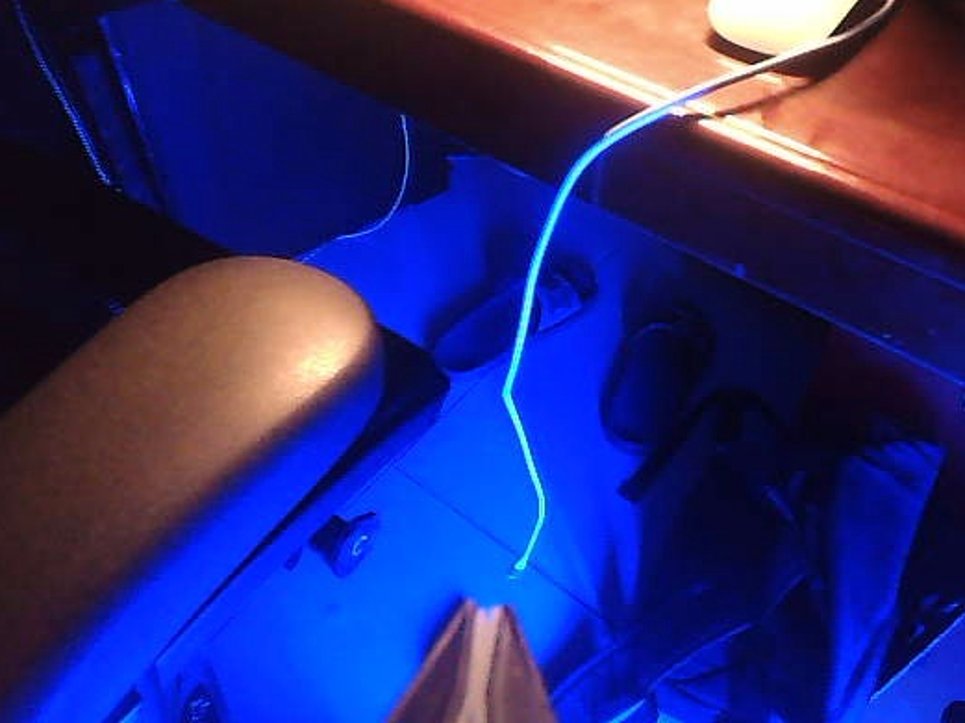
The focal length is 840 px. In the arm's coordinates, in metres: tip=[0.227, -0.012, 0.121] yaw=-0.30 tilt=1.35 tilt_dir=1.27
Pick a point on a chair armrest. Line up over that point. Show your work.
Chair armrest: pixel (149, 427)
Where the gripper would land: below the image
Gap right in the image ≈ -0.125 m
Gap up in the image ≈ 0.126 m
Image right, in the arm's axes = (cos(yaw), sin(yaw)) = (cos(-0.30), sin(-0.30)) = (0.955, -0.296)
Image up, in the arm's axes = (-sin(yaw), cos(yaw)) = (0.296, 0.955)
Move = gap right × image right + gap up × image up = -0.125 × (0.955, -0.296) + 0.126 × (0.296, 0.955) = (-0.082, 0.157) m
New position = tip + move = (0.227, -0.012) + (-0.082, 0.157) = (0.145, 0.145) m
Length of the move = √((-0.082)² + 0.157²) = 0.177 m
Lined up already (within 0.02 m)? 0.177 ≥ 0.02, so no
